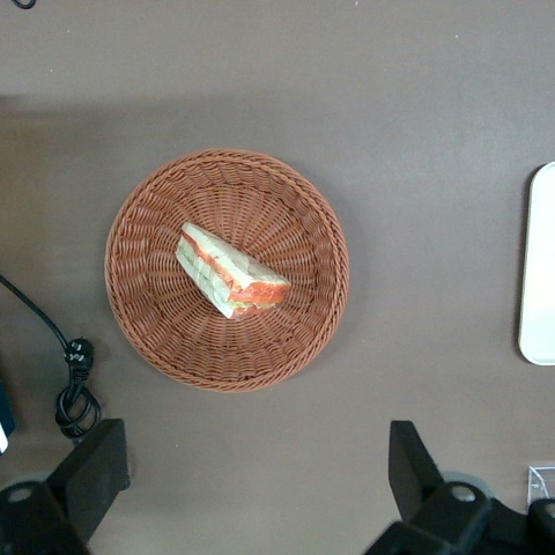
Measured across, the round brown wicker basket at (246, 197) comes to 29 centimeters.
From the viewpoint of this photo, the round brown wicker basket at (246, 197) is 56 centimeters away.
